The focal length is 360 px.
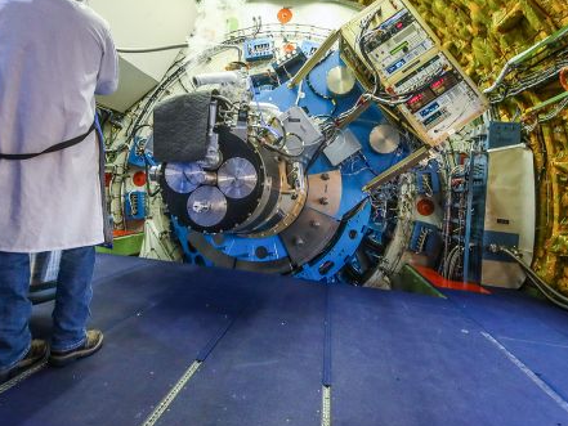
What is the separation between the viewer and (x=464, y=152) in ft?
20.7

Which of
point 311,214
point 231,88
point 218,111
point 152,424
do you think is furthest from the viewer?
point 311,214

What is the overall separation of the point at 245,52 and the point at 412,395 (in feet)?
15.8

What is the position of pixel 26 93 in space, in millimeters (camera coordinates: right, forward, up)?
(-1269, 1674, 600)

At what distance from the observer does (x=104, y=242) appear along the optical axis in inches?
83.9

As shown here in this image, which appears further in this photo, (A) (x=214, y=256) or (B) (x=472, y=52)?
(B) (x=472, y=52)

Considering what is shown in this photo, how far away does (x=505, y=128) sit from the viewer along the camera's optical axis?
5.60 metres

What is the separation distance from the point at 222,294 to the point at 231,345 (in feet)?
3.51

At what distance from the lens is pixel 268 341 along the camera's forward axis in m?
2.72

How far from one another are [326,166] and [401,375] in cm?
253

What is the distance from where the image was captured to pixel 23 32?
1.64 m

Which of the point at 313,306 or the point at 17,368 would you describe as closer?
the point at 17,368

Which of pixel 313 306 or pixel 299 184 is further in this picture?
pixel 299 184

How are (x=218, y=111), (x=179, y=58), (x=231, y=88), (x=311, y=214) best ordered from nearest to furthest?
1. (x=218, y=111)
2. (x=231, y=88)
3. (x=311, y=214)
4. (x=179, y=58)

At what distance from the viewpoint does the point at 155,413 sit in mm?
1825

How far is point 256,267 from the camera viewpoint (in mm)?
4863

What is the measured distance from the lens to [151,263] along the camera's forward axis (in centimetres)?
454

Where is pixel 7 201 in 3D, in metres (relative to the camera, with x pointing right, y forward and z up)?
(-1.35, 1.75, 0.08)

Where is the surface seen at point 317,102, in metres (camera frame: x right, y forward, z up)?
(0.43, 4.47, 1.46)

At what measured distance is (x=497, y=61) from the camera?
5596 millimetres

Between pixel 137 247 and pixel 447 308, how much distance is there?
4072mm

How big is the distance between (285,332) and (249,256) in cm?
188

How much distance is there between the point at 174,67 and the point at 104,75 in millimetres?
4475
